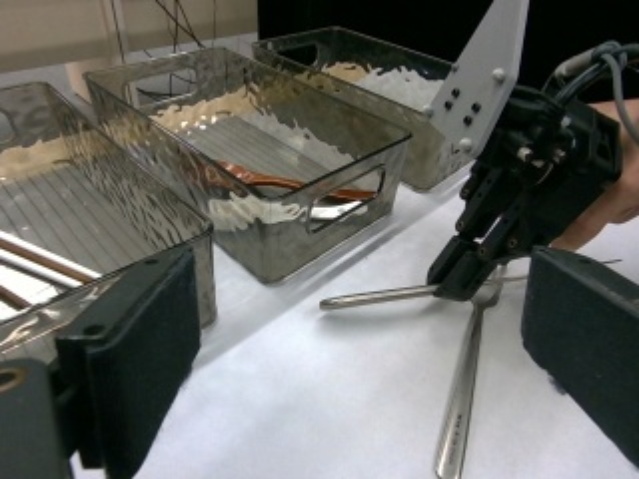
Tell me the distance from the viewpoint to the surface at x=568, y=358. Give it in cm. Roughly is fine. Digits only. 8
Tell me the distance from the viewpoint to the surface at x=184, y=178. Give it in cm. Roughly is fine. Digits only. 33
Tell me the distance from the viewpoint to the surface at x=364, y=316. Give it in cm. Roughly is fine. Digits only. 30
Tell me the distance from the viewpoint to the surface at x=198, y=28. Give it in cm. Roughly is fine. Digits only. 165
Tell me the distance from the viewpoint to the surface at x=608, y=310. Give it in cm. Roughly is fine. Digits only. 7
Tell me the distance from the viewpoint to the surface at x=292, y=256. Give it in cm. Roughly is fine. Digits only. 31
